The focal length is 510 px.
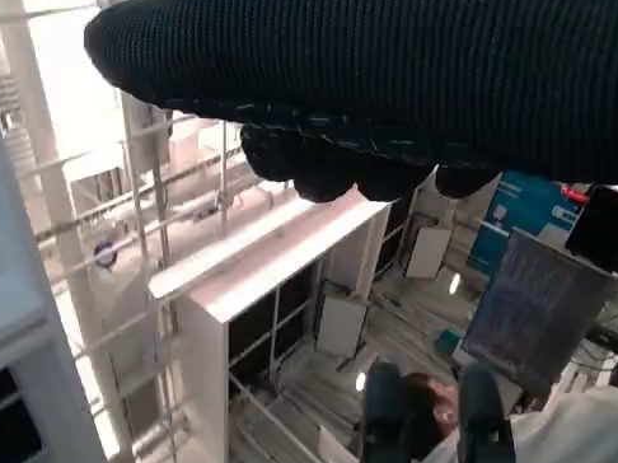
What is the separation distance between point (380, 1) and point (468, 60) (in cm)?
1.3

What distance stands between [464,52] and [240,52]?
32 millimetres

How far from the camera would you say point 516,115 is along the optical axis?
0.06m

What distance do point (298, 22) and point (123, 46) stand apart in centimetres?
3.1

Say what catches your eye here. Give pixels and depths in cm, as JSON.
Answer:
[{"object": "glove", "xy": [427, 60], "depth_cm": 6.3}]

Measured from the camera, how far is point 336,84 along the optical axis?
0.07m

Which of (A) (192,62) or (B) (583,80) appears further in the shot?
(A) (192,62)

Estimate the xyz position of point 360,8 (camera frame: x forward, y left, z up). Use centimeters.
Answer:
(6.5, -0.7, 2.8)

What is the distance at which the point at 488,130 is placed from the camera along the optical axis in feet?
0.21

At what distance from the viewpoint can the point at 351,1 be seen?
0.07 meters

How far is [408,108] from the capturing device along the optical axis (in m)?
0.07

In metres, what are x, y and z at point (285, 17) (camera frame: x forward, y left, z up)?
(0.070, 0.003, 0.029)

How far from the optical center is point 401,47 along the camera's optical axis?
2.54 inches

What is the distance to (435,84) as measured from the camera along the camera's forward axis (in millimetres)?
64

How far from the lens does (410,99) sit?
6.7cm
